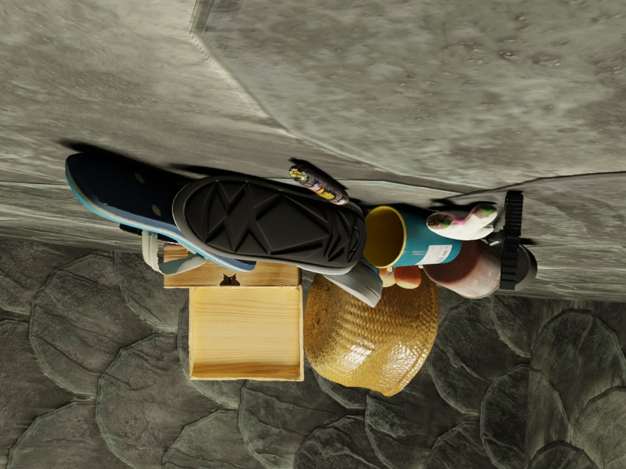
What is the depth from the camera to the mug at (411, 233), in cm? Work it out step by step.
Opposite edges: (365, 243), (461, 243)
Physical span across the view ~ 12.4 cm
Span in the image = 461 - 365 = 96 px
Focal length ~ 600 px
Depth = focal length * physical span / span in the image = 600 * 12.4 / 96 = 77.5 cm
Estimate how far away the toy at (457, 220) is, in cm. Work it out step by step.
Opposite edges: (427, 226), (498, 213)
Physical span across the view ~ 8.6 cm
Span in the image = sqrt((498 - 427)**2 + (226 - 213)**2) = 72 px
Depth = focal length * physical span / span in the image = 600 * 8.6 / 72 = 71.7 cm
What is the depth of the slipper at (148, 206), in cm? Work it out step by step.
Opposite edges: (66, 159), (254, 267)
Physical span across the view ~ 25.0 cm
Span in the image = sqrt((254 - 66)**2 + (267 - 159)**2) = 217 px
Depth = focal length * physical span / span in the image = 600 * 25.0 / 217 = 69.1 cm
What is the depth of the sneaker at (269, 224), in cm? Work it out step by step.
Opposite edges: (172, 206), (366, 239)
Physical span across the view ~ 24.1 cm
Span in the image = sqrt((366 - 172)**2 + (239 - 206)**2) = 197 px
Depth = focal length * physical span / span in the image = 600 * 24.1 / 197 = 73.4 cm
